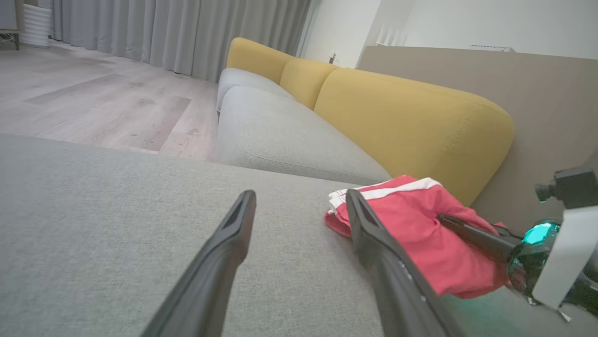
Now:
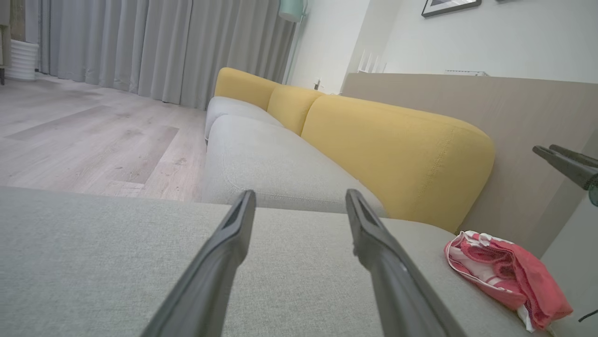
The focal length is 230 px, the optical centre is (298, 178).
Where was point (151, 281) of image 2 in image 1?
[174, 221]
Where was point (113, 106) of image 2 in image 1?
[126, 75]
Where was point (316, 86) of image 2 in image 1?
[331, 59]
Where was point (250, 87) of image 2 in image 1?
[262, 59]
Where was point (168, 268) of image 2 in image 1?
[189, 212]
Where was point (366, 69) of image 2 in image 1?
[385, 42]
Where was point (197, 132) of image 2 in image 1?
[209, 103]
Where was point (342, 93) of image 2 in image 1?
[358, 67]
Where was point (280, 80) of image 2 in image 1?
[294, 52]
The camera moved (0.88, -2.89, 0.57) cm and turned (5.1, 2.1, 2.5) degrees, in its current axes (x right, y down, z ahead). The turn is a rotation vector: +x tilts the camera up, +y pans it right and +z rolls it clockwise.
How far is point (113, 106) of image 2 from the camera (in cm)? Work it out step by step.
Same point in image 1: (126, 75)
Lens distortion: too large to triangulate
Depth by eye ≈ 207.8 cm
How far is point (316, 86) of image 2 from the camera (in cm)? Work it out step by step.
Same point in image 1: (331, 59)
Lens distortion: small
Without the rotation = (331, 59) rotated by (-5.1, -2.1, -2.5) degrees = (317, 83)
Parallax in y = 83 - 86 = -3 px, too small to triangulate
Depth by eye ≈ 230.4 cm
